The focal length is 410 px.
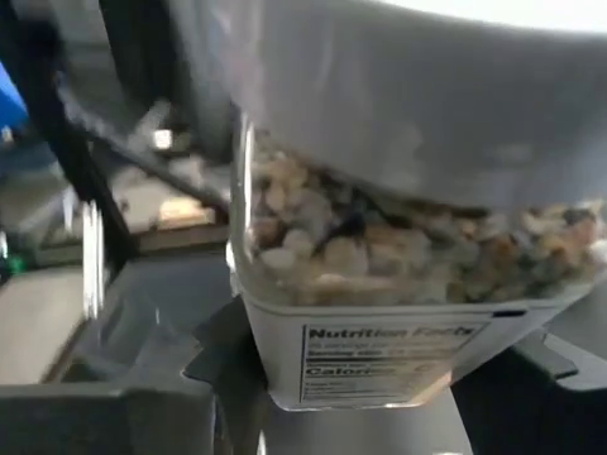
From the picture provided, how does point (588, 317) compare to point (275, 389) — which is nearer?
point (275, 389)

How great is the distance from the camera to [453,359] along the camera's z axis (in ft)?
0.24

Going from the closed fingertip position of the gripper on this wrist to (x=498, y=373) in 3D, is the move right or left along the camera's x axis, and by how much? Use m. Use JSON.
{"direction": "right", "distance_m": 0.021}

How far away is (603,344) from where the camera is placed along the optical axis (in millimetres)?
379

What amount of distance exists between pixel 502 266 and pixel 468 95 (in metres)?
0.02

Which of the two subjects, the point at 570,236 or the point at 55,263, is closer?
the point at 570,236

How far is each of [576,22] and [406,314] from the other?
0.04 m

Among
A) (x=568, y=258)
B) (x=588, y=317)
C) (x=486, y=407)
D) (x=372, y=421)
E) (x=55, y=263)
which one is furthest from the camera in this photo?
(x=55, y=263)

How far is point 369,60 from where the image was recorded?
41 millimetres

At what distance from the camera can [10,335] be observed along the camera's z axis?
57.3cm

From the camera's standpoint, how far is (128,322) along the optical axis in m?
0.45

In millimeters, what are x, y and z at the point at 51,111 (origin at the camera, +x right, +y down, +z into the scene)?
(-278, -128, 458)

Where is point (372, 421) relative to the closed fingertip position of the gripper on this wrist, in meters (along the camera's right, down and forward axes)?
(0.047, 0.152, 0.249)

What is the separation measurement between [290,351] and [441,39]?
5.2 centimetres

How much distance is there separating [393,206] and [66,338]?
0.60 metres

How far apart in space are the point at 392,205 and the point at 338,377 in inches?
1.69

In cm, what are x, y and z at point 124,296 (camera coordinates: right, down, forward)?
(-20.0, 7.7, 46.3)

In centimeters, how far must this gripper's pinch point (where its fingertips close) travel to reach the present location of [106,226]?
52.1

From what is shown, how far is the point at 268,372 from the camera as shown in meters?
0.08

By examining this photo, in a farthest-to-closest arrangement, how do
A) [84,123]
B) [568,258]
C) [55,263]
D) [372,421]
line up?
[55,263]
[84,123]
[372,421]
[568,258]

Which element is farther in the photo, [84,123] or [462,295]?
[84,123]

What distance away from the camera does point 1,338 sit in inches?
22.68

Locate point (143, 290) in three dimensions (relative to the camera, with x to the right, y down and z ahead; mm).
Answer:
(-188, 74, 488)

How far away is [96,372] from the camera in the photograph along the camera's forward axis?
18.81 inches

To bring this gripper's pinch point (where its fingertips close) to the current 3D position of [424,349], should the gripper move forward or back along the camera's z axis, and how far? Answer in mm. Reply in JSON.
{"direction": "back", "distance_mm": 40}

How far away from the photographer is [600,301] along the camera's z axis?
0.42 meters
